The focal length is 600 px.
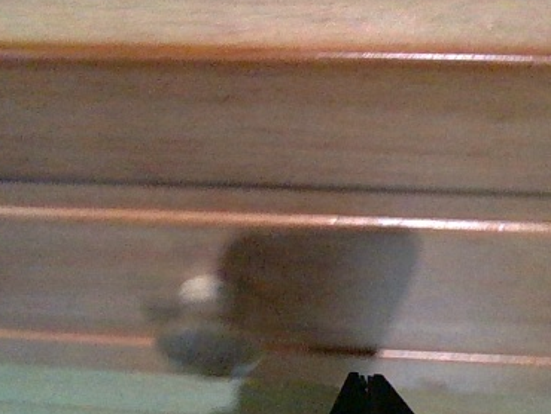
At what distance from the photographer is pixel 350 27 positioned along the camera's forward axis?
0.082m

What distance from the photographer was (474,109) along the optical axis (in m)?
0.086

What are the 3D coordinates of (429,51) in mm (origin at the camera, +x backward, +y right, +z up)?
(-80, 21, 21)

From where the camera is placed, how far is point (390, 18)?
0.267ft

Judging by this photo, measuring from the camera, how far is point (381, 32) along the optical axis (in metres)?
0.081

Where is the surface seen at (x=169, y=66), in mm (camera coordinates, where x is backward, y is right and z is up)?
(-86, -15, 19)

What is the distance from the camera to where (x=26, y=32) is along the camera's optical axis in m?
0.086

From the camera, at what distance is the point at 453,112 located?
0.286ft

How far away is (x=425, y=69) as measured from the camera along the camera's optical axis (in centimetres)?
8.2

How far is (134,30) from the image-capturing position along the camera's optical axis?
0.085 metres

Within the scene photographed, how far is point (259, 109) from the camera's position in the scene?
0.091m

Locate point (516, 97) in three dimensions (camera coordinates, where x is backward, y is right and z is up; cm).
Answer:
(-8.3, 3.4, 1.5)
